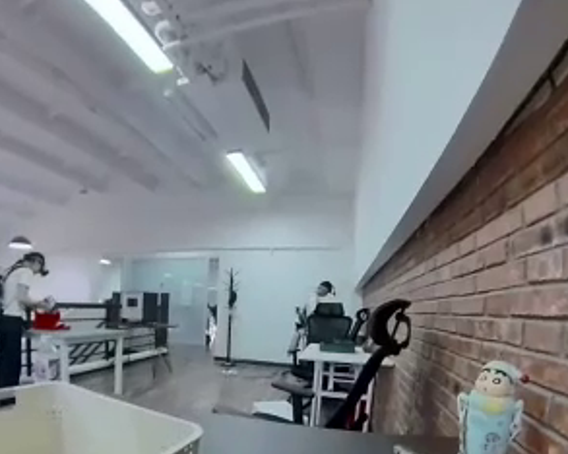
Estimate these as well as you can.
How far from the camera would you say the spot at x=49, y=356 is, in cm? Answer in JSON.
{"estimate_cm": 56.7}

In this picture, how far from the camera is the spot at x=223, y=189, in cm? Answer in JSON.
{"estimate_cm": 574.8}

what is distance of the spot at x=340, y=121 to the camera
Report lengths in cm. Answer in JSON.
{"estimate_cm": 345.0}

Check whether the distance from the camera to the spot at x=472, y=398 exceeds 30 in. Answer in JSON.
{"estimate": false}

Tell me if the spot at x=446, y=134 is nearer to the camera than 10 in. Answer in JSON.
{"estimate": false}

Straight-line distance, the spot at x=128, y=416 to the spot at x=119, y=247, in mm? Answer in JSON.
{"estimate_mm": 6179}

